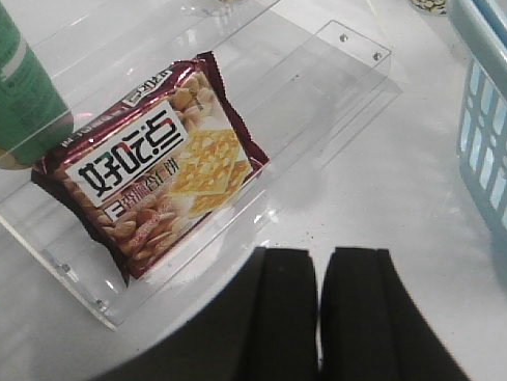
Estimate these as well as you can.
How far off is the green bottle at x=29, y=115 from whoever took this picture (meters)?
0.325 m
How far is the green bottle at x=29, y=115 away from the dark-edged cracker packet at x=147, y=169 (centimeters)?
7.9 cm
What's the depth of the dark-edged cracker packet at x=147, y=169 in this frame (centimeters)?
35.8 cm
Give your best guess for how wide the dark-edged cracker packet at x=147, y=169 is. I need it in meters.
0.135 m
